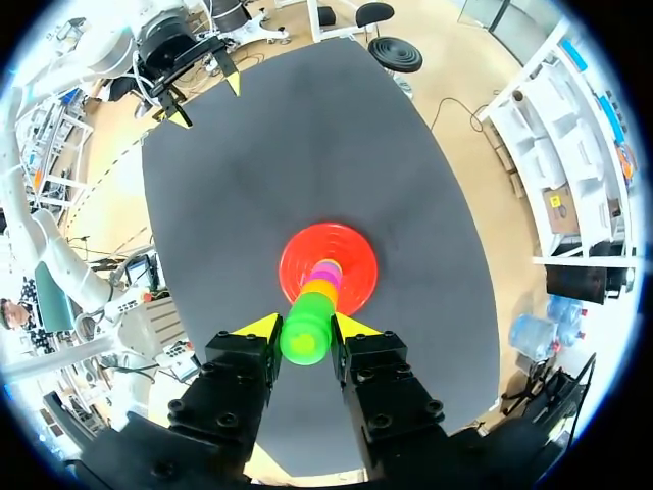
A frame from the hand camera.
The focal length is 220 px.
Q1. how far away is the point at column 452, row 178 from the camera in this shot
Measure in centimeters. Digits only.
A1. 35.4

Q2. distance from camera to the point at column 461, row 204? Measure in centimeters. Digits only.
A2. 35.0

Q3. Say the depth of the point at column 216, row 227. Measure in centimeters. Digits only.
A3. 40.8

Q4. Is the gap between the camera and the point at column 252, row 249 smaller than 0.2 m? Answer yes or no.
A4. No.

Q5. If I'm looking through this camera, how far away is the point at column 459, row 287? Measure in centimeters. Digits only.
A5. 34.4

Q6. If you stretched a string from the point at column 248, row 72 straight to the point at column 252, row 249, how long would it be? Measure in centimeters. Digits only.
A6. 46.6

